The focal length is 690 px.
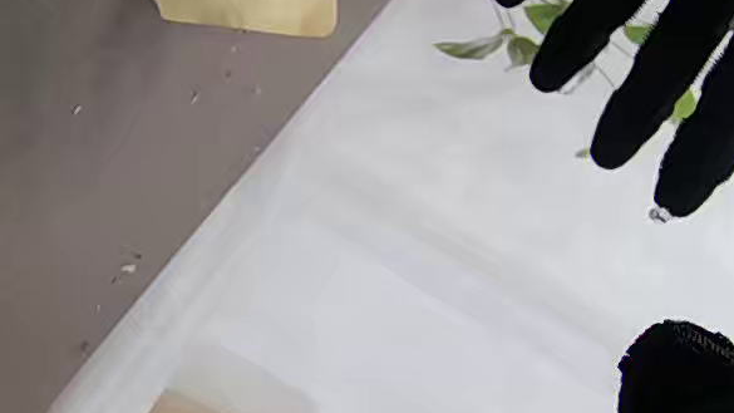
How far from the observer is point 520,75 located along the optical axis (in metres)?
0.857

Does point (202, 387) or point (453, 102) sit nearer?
point (202, 387)

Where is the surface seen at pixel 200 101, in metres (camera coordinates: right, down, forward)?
(-0.099, -0.061, 0.405)

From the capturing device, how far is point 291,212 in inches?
25.59

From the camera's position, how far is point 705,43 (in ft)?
0.777

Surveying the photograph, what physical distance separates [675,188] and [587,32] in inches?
3.20

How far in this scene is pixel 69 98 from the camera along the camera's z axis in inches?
10.32

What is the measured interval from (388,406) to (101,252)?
0.284 m

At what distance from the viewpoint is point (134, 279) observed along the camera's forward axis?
49.6 centimetres

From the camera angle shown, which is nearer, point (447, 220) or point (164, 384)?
point (164, 384)

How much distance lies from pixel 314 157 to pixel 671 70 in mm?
481

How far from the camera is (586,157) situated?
0.811m

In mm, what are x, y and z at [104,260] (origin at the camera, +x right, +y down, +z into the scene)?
(-161, 33, 410)

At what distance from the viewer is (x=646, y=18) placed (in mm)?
995

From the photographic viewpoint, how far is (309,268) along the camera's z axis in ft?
2.039

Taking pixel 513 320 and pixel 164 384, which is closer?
pixel 164 384

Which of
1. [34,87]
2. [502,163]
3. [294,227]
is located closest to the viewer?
[34,87]

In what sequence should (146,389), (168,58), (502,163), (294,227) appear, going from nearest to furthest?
(168,58) → (146,389) → (294,227) → (502,163)

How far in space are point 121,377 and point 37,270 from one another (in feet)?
0.750

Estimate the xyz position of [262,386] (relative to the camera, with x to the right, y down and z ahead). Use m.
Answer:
(-0.086, 0.147, 0.547)

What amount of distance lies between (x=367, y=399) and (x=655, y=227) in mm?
410

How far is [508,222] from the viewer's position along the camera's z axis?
720 millimetres

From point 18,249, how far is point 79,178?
0.042 metres
